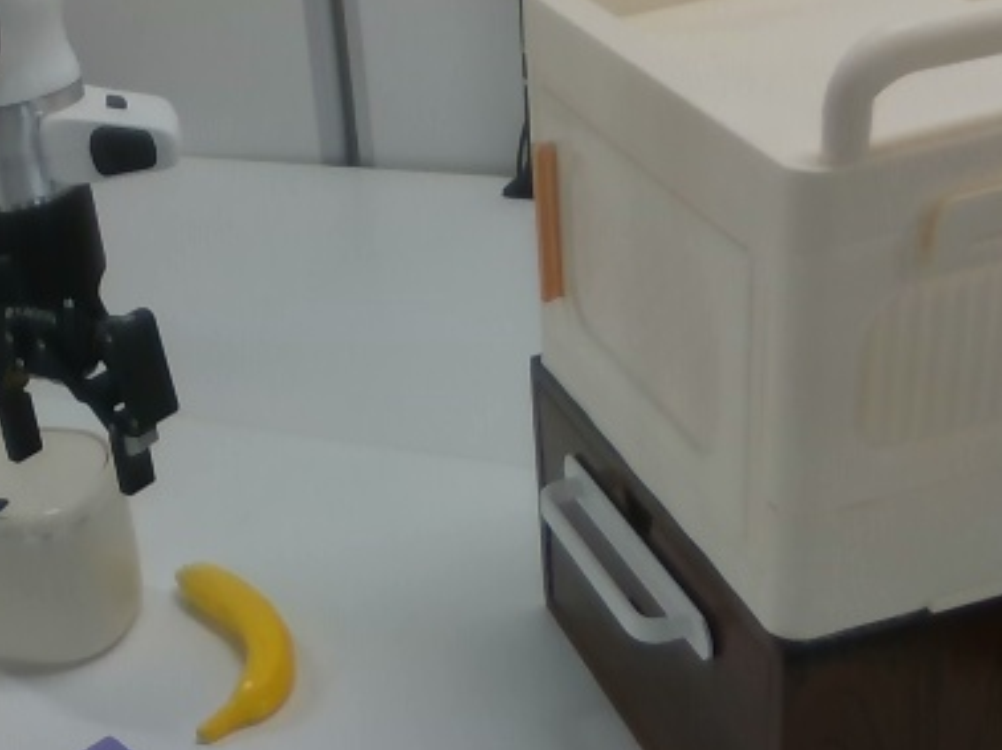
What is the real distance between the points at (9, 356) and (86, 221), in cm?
9.2
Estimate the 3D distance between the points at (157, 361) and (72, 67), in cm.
15.1
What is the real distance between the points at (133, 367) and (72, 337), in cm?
4.0
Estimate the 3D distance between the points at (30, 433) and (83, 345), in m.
0.111
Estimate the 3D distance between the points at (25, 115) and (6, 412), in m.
0.197
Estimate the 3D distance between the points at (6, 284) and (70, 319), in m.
0.037
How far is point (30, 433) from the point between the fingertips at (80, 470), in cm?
4.5
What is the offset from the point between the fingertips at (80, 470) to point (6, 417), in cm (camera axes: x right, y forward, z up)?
-4.3, 0.6, 3.0
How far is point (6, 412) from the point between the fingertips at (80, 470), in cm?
5.4
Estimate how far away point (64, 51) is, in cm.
78.2
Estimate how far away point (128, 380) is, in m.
0.820
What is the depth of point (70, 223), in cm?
80.9
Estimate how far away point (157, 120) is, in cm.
78.9
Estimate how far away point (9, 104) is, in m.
0.763
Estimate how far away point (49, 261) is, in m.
0.808
